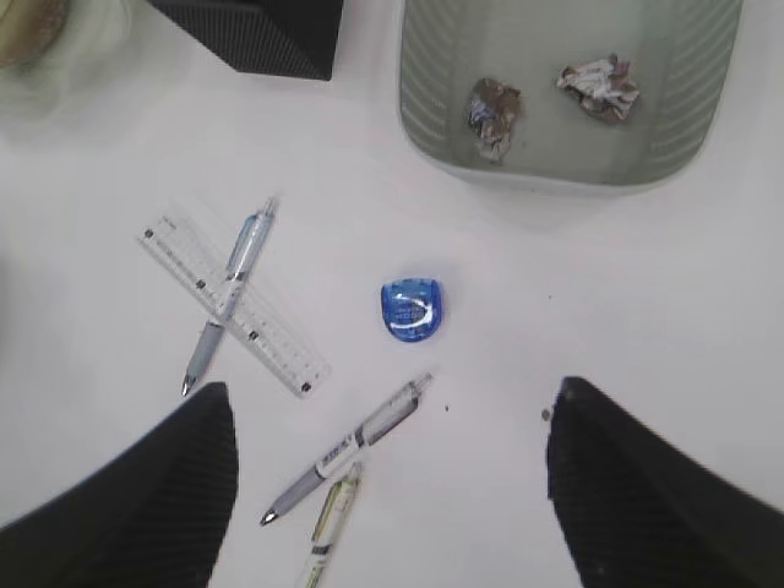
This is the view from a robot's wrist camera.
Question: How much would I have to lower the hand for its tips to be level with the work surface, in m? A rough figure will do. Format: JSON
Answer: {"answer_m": 0.26}

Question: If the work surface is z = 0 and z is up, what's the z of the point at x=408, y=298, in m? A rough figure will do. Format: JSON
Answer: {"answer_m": 0.02}

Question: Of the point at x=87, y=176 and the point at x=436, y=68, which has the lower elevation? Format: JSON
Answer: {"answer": "point at x=87, y=176"}

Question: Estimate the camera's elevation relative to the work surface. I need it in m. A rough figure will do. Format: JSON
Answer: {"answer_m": 0.38}

